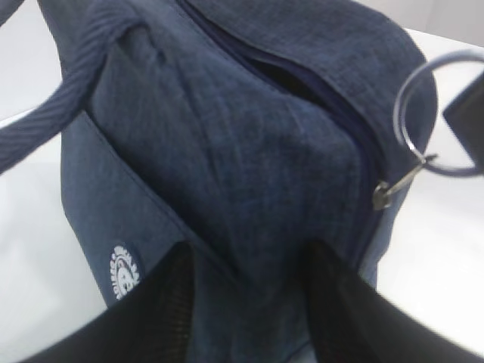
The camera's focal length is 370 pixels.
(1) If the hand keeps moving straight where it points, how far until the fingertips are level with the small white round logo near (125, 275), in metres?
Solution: 0.049
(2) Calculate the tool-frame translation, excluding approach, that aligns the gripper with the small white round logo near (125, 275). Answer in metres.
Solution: left 0.059 and down 0.035
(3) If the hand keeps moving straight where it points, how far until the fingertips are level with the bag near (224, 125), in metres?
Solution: 0.006
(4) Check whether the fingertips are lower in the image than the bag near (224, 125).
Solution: yes
